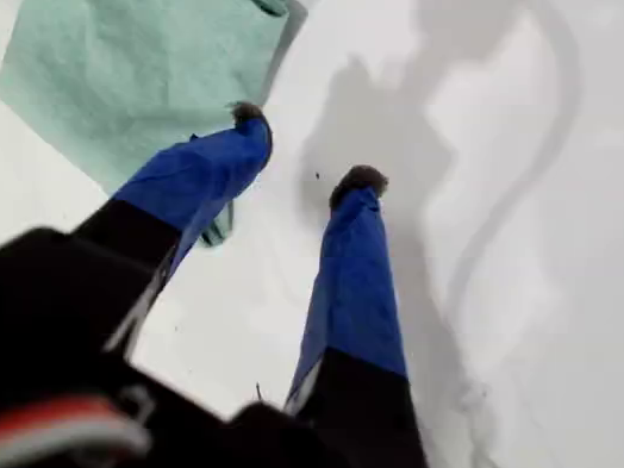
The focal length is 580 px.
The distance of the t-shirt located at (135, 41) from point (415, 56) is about 15.8 centimetres.
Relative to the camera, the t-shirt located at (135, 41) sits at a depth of 33.3 centimetres.
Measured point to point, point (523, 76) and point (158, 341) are 26.8 centimetres apart.
